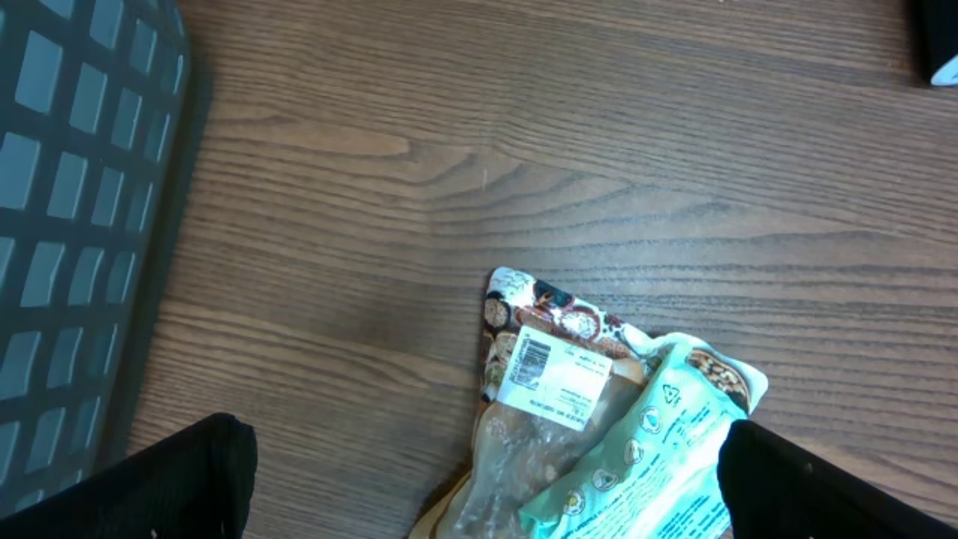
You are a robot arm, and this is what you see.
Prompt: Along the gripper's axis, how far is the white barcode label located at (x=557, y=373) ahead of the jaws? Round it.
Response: 12 centimetres

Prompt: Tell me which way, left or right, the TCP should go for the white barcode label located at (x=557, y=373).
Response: right

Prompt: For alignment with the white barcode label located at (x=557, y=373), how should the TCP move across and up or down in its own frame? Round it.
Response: right: 4 centimetres and down: 8 centimetres

